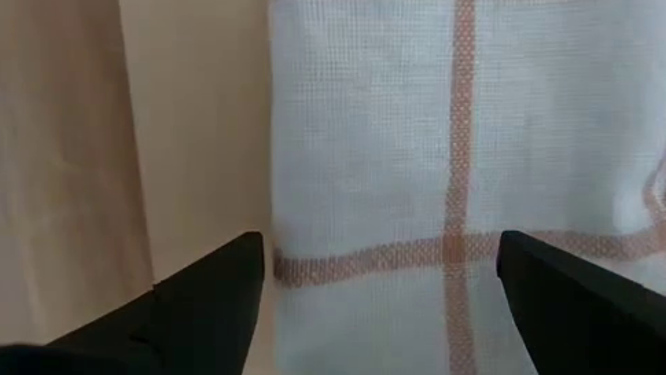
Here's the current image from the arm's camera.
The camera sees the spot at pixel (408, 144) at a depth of 0.109 metres.
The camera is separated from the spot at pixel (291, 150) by 0.110 metres.
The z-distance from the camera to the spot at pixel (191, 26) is 0.108 metres.
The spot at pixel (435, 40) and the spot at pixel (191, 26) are 0.060 metres apart.
